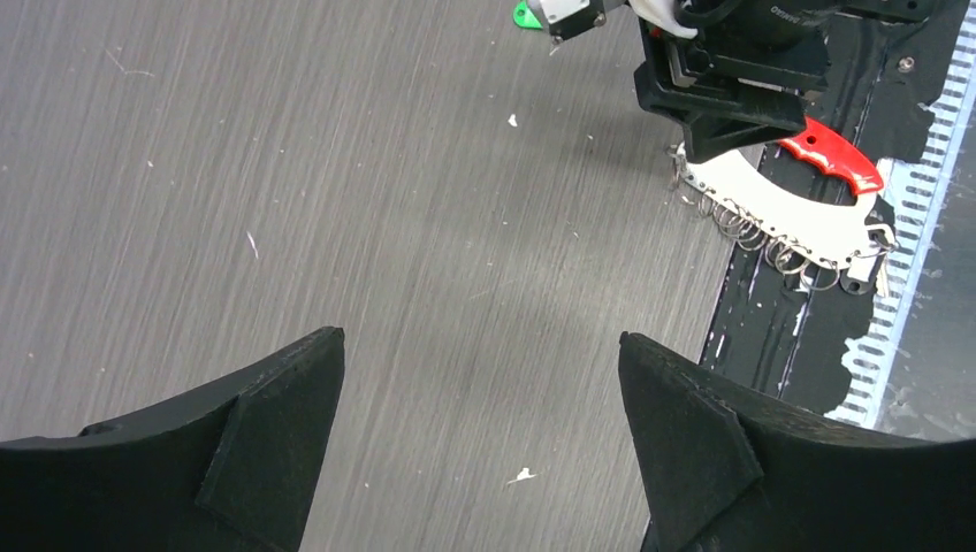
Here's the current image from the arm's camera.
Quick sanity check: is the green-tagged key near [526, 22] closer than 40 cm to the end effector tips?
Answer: Yes
